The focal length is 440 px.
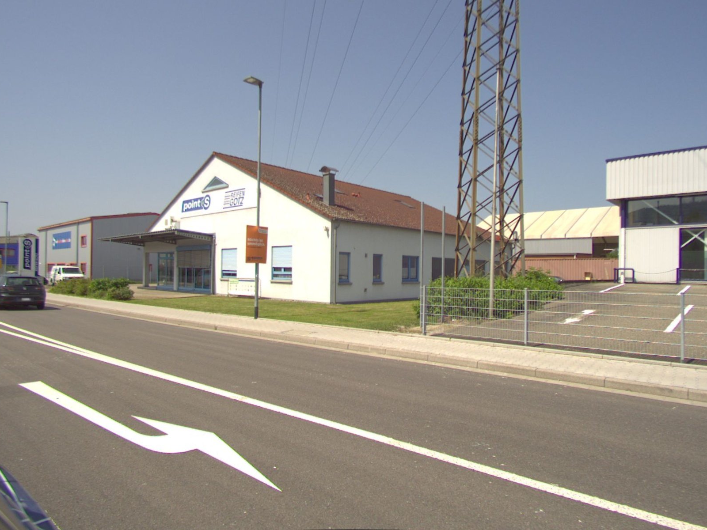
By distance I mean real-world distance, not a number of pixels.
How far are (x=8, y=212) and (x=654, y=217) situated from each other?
51.1 metres

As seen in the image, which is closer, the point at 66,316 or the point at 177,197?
the point at 66,316

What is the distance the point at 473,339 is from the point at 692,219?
74.6ft

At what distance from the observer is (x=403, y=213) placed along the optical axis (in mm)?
31114

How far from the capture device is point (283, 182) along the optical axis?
26.3m

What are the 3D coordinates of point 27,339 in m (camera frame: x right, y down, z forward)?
(-7.55, 1.69, 10.25)

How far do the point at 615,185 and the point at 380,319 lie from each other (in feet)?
54.8

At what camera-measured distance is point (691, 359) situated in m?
7.49

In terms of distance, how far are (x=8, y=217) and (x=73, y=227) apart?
14.9m

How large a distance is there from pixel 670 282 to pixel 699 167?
556 cm

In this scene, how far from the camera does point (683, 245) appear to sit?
71.8 feet

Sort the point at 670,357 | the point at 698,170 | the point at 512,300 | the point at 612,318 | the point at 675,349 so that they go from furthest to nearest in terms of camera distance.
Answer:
the point at 698,170 → the point at 512,300 → the point at 612,318 → the point at 675,349 → the point at 670,357

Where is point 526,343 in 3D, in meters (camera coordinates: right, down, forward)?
(3.67, 1.63, 9.35)

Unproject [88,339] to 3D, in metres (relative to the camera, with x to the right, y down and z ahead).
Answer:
(-6.34, 1.72, 10.57)

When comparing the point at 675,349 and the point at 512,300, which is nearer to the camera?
the point at 675,349

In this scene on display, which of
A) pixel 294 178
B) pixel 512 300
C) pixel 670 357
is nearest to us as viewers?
pixel 670 357

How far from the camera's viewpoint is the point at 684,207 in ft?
82.3

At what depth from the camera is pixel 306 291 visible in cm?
2176

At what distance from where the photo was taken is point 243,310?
16.8m

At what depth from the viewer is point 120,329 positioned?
42.5 feet

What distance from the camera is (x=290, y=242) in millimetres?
22657

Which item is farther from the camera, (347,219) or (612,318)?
(347,219)

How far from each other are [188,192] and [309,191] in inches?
371
